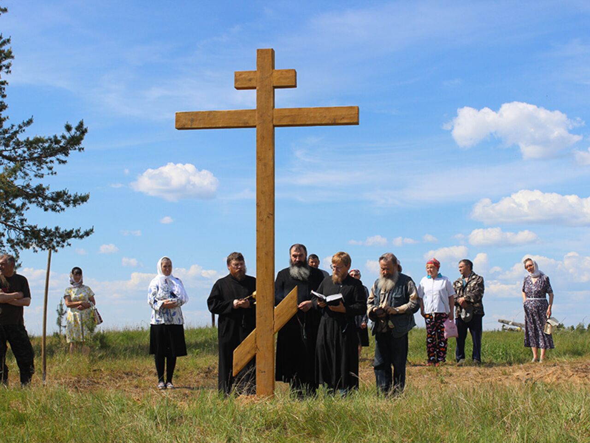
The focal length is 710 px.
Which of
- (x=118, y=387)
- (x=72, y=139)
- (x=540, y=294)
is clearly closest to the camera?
(x=118, y=387)

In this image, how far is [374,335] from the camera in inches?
341

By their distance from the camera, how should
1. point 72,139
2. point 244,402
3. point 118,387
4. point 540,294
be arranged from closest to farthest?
1. point 244,402
2. point 118,387
3. point 540,294
4. point 72,139

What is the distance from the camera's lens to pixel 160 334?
35.5 ft

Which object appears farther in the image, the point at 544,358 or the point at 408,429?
the point at 544,358

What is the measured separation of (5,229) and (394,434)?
1377cm

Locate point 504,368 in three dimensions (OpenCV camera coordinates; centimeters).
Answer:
(380, 266, 1285)

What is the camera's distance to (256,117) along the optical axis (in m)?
7.87

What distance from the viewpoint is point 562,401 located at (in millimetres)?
6547

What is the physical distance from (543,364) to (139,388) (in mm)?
7300

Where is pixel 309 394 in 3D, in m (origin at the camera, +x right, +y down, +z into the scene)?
(0.17, 2.08, 8.51)

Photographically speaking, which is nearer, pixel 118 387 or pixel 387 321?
pixel 387 321

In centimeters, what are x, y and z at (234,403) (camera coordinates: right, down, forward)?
(-56, 167, 652)

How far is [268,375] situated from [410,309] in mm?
1946

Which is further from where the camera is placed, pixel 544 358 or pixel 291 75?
pixel 544 358

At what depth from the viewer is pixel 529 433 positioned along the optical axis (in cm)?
574

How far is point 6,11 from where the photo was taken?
707 inches

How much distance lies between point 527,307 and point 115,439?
9.84 meters

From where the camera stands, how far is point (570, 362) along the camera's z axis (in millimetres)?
13203

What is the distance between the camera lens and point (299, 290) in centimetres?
899

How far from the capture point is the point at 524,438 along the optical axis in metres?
5.56

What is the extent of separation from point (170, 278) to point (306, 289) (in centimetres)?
294

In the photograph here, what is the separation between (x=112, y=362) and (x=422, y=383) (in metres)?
6.54
